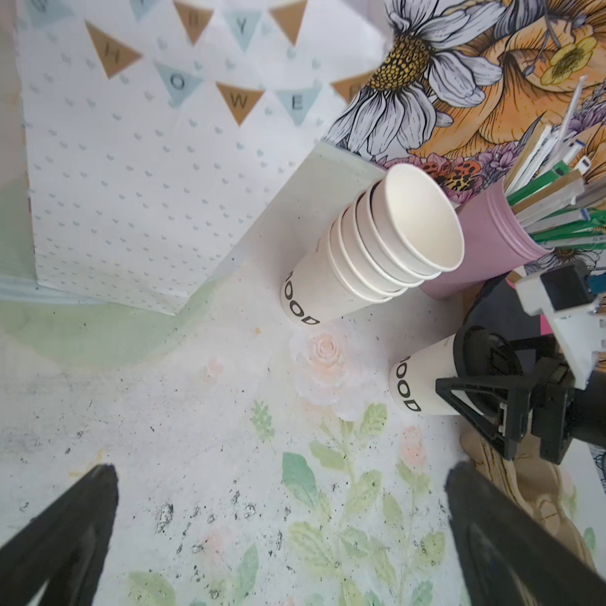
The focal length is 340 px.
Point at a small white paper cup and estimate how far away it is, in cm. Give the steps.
Location: (415, 373)
Edges: (389, 378), (455, 375)
Span in the image = sqrt((455 - 389)^2 + (378 - 375)^2) = 66 px
Physical span ≈ 7.4 cm
Distance from the camera = focal length * physical span / span in the image = 340 * 7.4 / 66 = 38.1 cm
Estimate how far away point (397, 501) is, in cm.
35.3
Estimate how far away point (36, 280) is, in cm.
26.1
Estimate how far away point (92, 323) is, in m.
0.270
